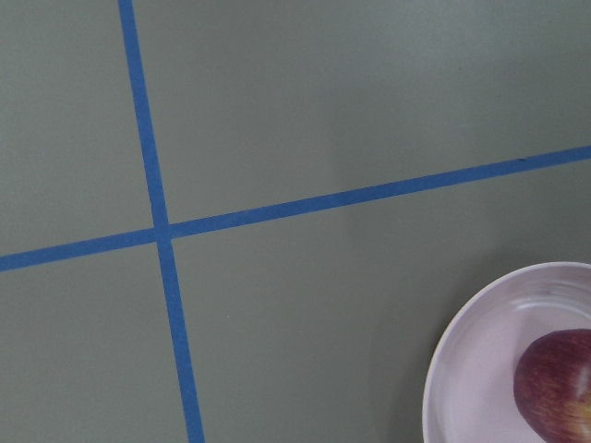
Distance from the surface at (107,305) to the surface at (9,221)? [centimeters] approximately 8.9 cm
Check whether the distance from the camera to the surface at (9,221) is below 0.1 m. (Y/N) N
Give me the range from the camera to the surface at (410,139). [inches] approximately 12.6 in
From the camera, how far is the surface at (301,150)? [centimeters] approximately 31.3 cm
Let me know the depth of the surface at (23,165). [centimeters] approximately 29.9 cm
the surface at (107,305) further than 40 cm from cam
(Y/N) N
